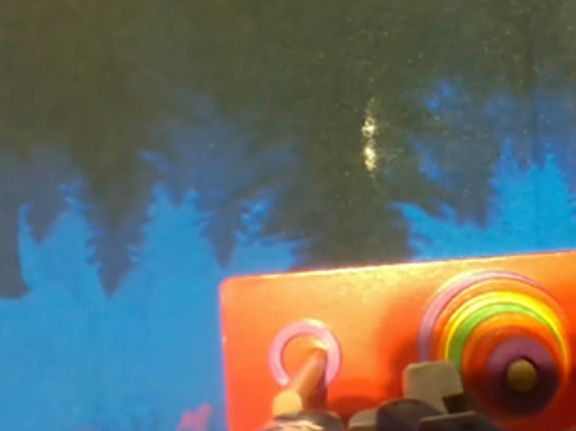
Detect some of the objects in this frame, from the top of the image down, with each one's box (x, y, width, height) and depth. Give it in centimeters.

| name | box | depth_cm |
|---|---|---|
| pink ring | [418, 271, 130, 90] | 27.9 |
| pink ring | [267, 320, 74, 66] | 28.1 |

